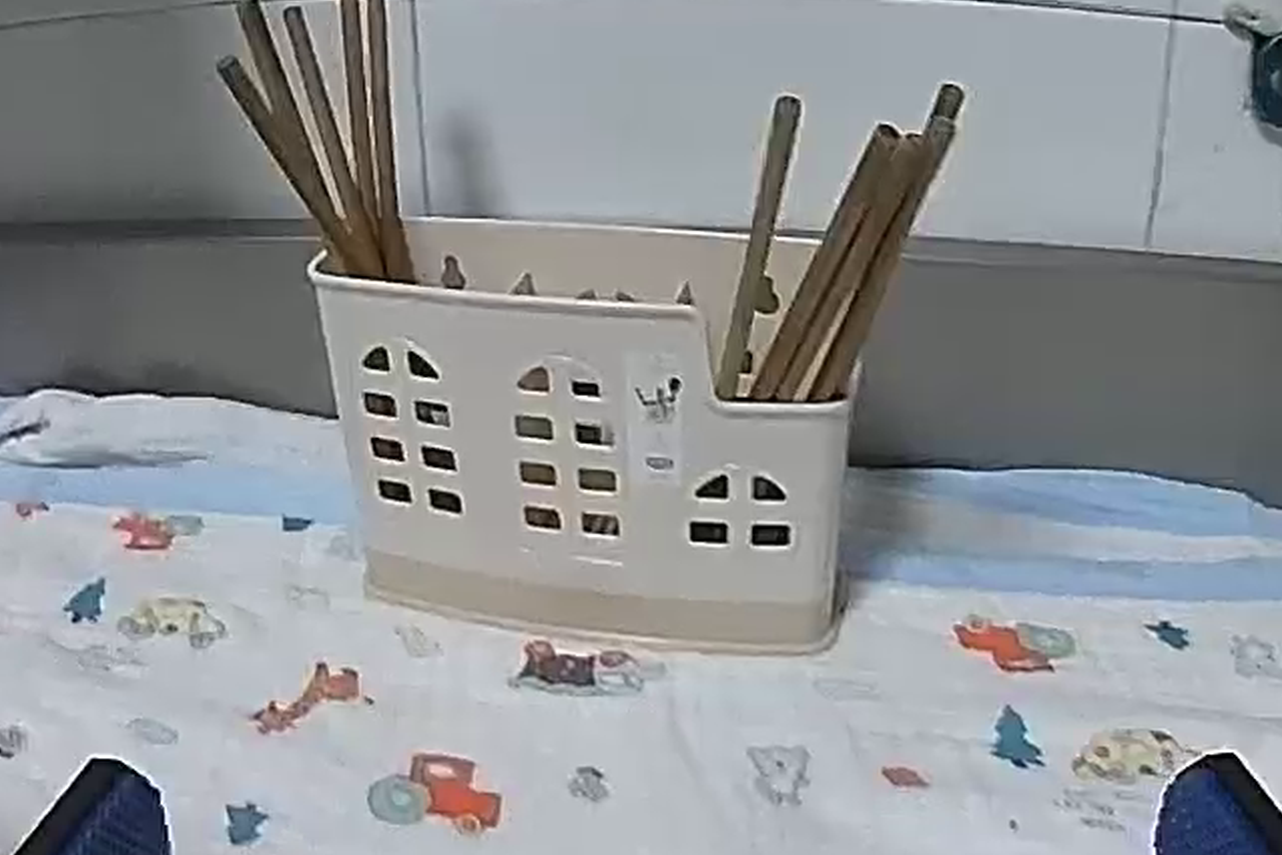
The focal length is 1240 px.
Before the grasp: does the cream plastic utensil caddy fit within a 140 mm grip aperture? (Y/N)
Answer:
N
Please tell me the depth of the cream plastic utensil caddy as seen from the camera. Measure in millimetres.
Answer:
I'd estimate 439 mm.
